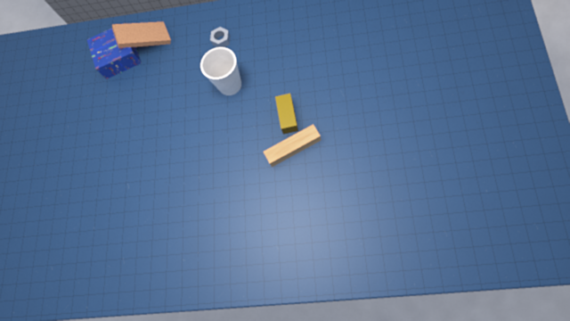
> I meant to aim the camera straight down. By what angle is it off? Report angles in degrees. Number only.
21
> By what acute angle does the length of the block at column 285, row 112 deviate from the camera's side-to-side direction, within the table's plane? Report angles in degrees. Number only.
80
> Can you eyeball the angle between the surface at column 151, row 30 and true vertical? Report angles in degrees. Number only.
60
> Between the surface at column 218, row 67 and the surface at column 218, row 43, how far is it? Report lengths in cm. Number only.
8
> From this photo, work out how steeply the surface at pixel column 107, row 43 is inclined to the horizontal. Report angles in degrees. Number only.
0
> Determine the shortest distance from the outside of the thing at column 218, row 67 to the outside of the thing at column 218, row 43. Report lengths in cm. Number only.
7
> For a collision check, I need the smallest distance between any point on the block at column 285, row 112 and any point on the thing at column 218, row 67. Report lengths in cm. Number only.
9
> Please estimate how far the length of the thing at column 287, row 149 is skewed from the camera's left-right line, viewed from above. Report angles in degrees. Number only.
27
